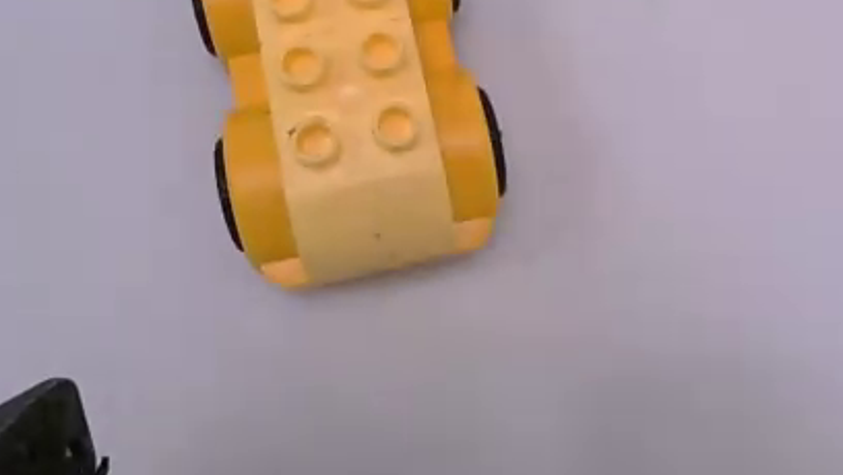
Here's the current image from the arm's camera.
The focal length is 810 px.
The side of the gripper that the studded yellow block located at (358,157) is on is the left.
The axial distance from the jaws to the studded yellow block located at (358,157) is 0.069 meters.
